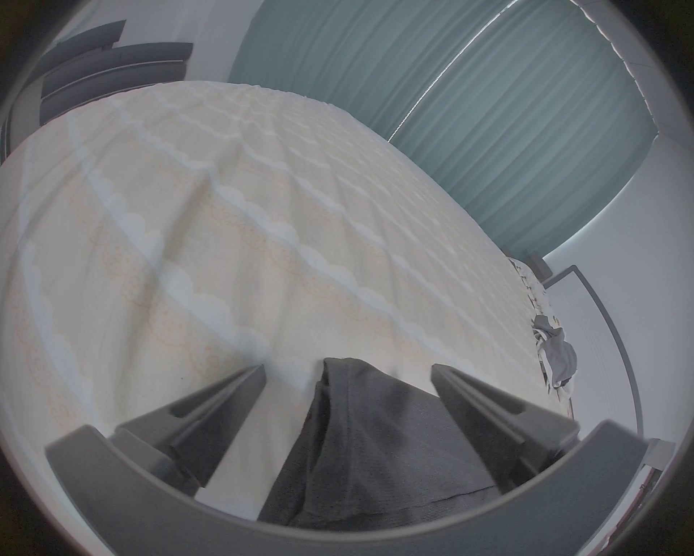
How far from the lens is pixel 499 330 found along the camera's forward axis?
285mm

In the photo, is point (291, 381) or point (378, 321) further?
point (378, 321)

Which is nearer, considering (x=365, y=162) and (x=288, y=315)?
(x=288, y=315)

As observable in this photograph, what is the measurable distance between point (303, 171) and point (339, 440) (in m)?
0.25

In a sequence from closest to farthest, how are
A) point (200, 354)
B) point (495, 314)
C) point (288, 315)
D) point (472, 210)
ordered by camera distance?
1. point (200, 354)
2. point (288, 315)
3. point (495, 314)
4. point (472, 210)

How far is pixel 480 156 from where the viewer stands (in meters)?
1.01

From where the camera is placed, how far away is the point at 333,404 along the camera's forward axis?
0.278ft

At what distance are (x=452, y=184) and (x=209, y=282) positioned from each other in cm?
157.4

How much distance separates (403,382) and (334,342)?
0.186 feet

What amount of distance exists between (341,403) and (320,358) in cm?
2.8

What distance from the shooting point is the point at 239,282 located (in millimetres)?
102

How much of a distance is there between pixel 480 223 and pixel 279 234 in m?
1.70

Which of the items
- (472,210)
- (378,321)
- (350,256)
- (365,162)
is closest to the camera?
(378,321)

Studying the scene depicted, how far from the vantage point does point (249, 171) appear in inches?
6.17

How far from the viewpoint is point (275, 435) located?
0.231 feet

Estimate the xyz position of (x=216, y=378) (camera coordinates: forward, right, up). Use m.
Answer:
(0.071, -0.061, -0.047)

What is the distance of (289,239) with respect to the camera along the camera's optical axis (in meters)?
0.14

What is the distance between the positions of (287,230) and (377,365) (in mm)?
121

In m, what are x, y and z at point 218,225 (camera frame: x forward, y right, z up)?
(0.112, -0.088, 0.036)

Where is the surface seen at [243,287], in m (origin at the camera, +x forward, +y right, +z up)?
(0.102, -0.060, -0.005)

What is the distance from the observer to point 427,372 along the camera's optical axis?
14.1 centimetres

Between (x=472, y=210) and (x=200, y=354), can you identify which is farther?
(x=472, y=210)

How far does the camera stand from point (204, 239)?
10.1cm
